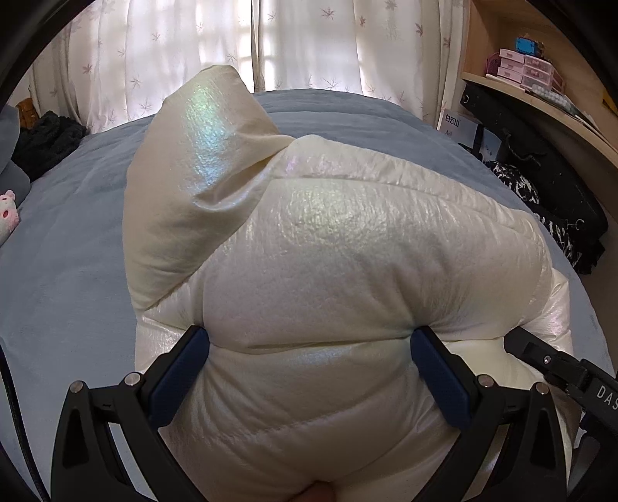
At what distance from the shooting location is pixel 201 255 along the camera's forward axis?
98 mm

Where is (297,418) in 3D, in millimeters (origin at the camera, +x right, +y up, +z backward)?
(-5, -65, -83)

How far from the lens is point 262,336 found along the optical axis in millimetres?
92

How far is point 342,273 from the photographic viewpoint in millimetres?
88

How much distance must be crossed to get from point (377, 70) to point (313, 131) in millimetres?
693

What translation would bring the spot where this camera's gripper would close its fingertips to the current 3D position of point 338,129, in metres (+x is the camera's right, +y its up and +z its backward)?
(0.051, 0.272, -0.252)

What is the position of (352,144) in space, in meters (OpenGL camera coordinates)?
(0.066, 0.181, -0.335)

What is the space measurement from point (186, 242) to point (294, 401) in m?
0.081

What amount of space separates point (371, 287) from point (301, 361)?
0.040 metres

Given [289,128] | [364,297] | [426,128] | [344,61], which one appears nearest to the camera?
[364,297]

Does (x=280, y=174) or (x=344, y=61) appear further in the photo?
(x=344, y=61)

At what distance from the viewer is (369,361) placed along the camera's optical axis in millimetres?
89

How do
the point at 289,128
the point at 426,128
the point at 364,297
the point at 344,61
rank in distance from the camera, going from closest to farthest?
the point at 364,297 < the point at 289,128 < the point at 426,128 < the point at 344,61

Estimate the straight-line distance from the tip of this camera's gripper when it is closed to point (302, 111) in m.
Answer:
0.509

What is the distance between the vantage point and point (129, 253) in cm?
10.2

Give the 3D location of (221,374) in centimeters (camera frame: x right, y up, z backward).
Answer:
(-3.9, -5.0, -9.2)

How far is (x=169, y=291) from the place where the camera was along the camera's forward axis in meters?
0.105

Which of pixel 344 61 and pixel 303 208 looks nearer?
pixel 303 208

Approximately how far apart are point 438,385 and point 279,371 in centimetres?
6.4

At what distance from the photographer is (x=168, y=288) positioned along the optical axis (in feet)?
0.342

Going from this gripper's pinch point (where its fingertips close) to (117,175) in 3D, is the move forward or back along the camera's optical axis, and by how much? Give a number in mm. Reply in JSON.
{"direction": "forward", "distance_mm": 160}

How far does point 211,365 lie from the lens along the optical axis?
0.094 m

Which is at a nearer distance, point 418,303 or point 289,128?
point 418,303

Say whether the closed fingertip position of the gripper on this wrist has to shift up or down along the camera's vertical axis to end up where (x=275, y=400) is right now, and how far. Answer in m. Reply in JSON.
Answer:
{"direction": "down", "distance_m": 0.022}

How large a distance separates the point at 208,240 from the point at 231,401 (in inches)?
2.78

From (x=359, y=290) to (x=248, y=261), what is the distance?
0.147 ft

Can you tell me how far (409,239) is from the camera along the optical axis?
0.090 m
